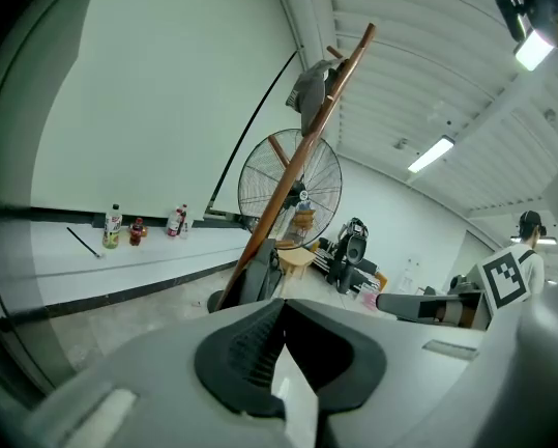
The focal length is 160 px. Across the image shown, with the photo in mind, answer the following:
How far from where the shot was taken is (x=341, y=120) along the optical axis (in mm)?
2681

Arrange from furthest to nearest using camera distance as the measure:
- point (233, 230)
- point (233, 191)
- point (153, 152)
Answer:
point (233, 230) > point (233, 191) > point (153, 152)

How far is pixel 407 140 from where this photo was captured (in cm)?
206.6

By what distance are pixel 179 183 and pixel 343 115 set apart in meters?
3.009

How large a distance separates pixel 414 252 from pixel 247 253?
4.395 m

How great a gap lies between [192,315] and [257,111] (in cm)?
179.6

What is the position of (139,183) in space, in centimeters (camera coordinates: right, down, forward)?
(-84.2, -24.8, 74.7)

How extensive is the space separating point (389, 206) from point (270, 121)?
3411 millimetres

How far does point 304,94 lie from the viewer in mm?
309

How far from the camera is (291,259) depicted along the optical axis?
1.672 meters

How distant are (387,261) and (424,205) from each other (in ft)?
5.674

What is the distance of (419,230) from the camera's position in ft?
10.097

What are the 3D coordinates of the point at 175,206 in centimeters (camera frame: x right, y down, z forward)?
(-78.4, -13.0, 106.0)

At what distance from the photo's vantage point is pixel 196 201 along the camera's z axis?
1.219 metres

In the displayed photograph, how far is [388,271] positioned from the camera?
325.7cm

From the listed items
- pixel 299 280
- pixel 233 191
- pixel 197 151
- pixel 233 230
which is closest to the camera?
pixel 197 151

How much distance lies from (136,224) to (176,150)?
1.729 ft

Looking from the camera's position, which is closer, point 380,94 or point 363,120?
point 380,94

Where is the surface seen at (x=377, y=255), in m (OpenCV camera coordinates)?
(2.374, 0.764, 3.370)

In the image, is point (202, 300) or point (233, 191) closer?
point (202, 300)

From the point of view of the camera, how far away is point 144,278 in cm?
80.9

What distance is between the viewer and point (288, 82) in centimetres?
137.6

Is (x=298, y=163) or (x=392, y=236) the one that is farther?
(x=392, y=236)
